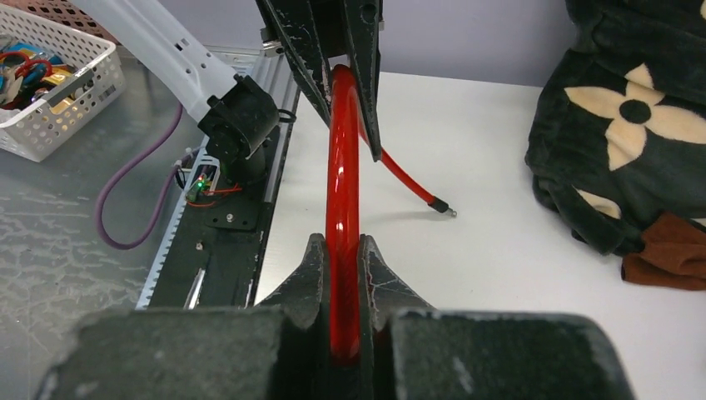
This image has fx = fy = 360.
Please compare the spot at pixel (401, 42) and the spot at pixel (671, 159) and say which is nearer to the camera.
spot at pixel (671, 159)
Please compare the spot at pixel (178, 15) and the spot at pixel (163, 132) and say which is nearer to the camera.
spot at pixel (163, 132)
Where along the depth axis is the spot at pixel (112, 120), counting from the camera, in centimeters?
58.4
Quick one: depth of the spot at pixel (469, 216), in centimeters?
52.1
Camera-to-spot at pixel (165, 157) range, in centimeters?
54.7
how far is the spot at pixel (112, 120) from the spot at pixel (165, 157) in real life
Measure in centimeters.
13.0
